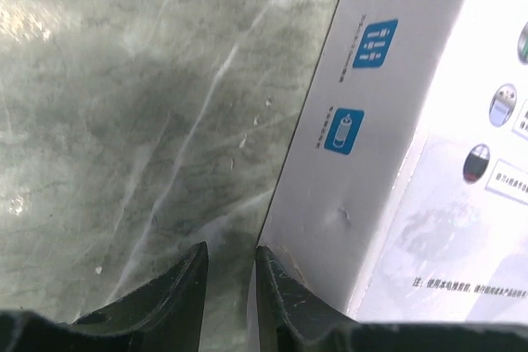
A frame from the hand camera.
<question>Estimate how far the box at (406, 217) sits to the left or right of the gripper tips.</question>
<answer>Right 6.0 centimeters.</answer>
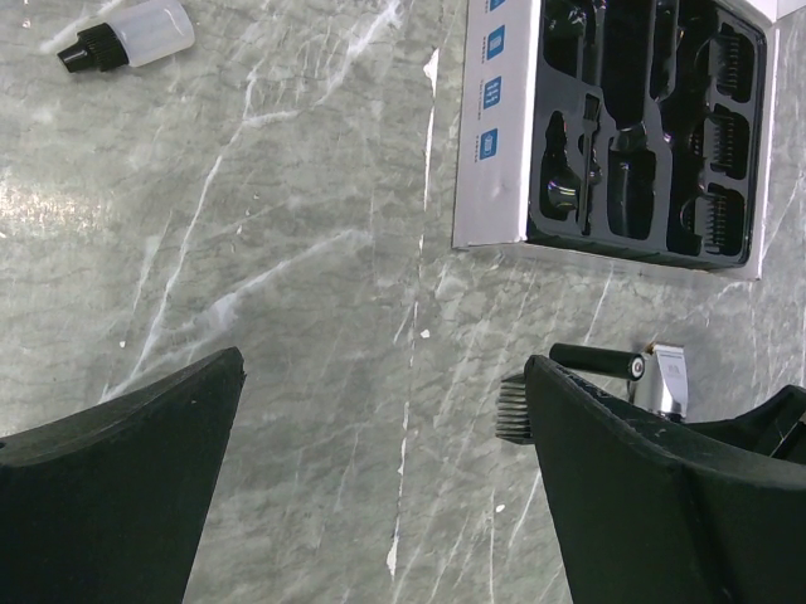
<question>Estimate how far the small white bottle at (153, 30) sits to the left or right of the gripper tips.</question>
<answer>Left 10.2 centimeters.</answer>
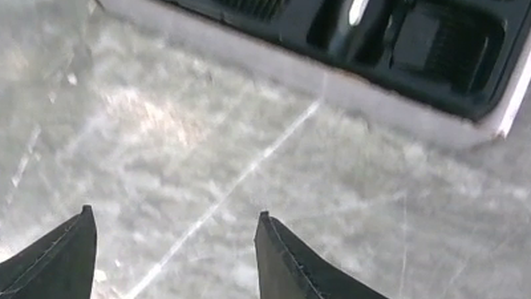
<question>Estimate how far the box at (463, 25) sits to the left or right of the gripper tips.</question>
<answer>Right 16.6 centimeters.</answer>
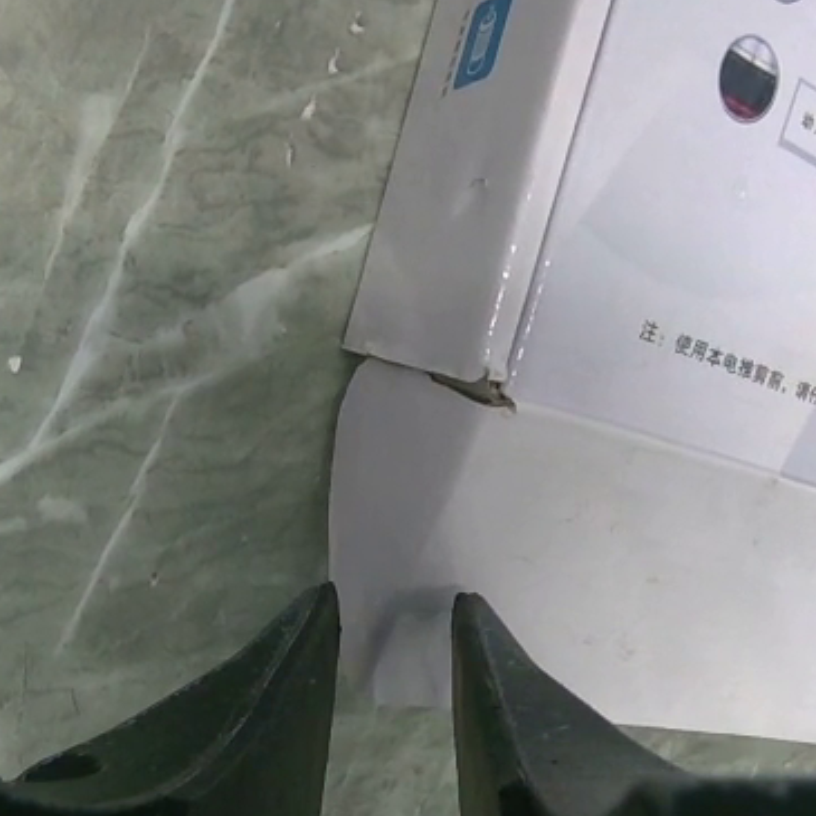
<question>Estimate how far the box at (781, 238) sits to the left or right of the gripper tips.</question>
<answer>Right 7.1 centimeters.</answer>
